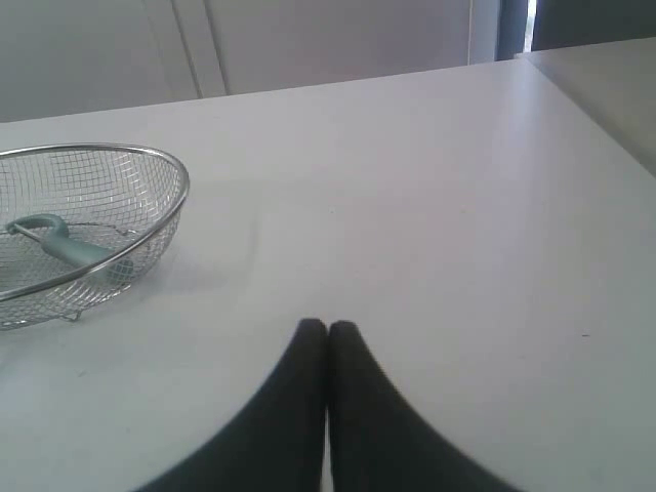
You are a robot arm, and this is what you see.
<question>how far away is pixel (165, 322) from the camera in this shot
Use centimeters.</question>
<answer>36.4 cm</answer>
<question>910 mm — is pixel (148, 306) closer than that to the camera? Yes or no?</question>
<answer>yes</answer>
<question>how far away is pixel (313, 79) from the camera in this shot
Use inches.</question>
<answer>45.3 in</answer>
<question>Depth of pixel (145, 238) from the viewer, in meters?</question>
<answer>0.343 m</answer>
